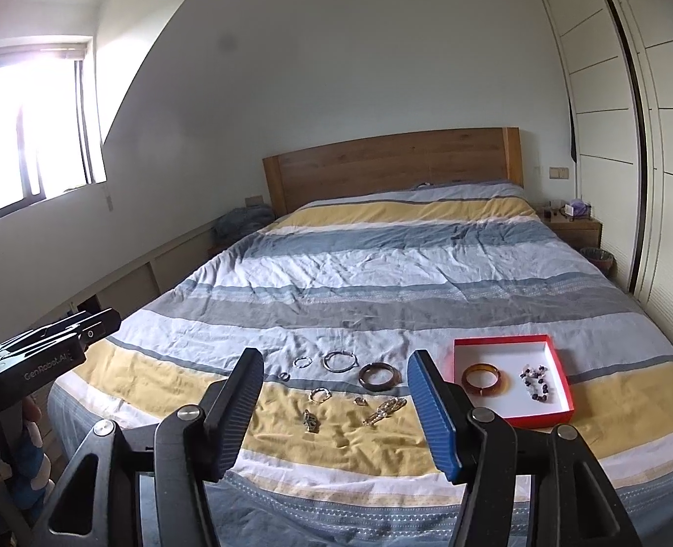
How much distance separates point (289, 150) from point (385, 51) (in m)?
1.031

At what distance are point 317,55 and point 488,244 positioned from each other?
5.803 feet

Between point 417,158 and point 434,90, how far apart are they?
51.4 cm

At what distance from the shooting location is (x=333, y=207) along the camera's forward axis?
1816mm

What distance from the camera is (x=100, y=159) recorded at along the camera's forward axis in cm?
125.8

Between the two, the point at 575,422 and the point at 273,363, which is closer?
the point at 575,422

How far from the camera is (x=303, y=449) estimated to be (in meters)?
0.418

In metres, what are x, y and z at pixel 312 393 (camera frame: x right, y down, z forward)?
(-0.045, 0.229, 0.547)

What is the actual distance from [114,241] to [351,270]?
1373 millimetres

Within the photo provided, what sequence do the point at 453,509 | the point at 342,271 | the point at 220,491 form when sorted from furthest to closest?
the point at 342,271 > the point at 220,491 > the point at 453,509

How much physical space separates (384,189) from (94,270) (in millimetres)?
1897

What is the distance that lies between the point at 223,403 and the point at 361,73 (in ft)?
7.320

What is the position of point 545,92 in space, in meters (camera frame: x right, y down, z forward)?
(1.464, -1.273, 1.456)

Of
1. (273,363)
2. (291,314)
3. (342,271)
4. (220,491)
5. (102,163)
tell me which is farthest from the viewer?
(102,163)

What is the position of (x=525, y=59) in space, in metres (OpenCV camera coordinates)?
(1.313, -1.495, 1.401)

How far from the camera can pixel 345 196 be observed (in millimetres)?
2110

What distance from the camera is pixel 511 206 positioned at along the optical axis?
1.446 m

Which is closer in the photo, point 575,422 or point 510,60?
point 575,422

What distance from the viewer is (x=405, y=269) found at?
40.15 inches

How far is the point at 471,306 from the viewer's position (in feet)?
2.356

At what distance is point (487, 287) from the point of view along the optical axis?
0.797m

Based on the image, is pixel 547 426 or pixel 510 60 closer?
pixel 547 426

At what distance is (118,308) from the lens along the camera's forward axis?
4.675 ft
